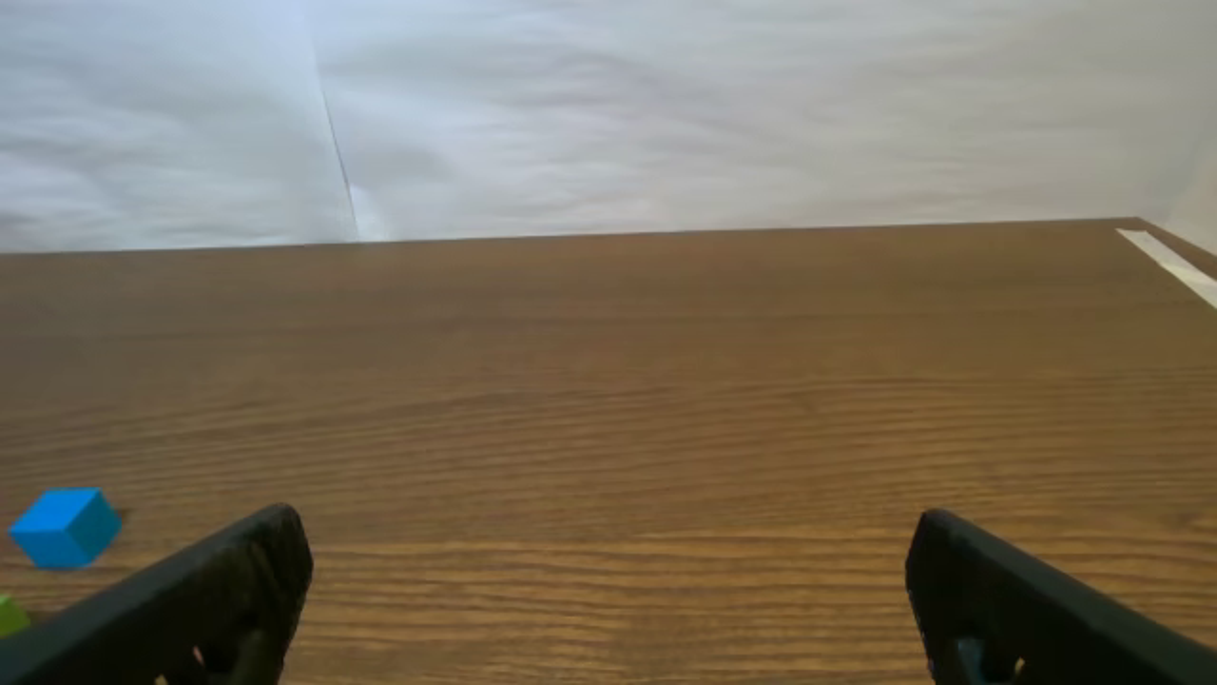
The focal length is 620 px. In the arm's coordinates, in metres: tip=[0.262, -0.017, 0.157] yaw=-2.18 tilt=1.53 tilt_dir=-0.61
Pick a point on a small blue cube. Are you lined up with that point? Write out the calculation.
Small blue cube: pixel (65, 529)
Spot straight below the gripper: below the picture
Gap right in the picture ≈ -0.266 m
Gap up in the picture ≈ 0.137 m
Picture right, in the arm's axes = (cos(yaw), sin(yaw)) = (cos(-2.18), sin(-2.18)) = (-0.572, -0.820)
Picture up, in the arm's axes = (-sin(yaw), cos(yaw)) = (0.820, -0.572)
Move = gap right · picture right + gap up · picture up = -0.266 · (-0.572, -0.820) + 0.137 · (0.820, -0.572) = (0.264, 0.140) m
Target = tip + move = (0.262, -0.017) + (0.264, 0.140) = (0.526, 0.123) m
Distance to move = √(0.264² + 0.140²) = 0.299 m
Lined up (within 0.02 m)? 0.299 ≥ 0.02, so no
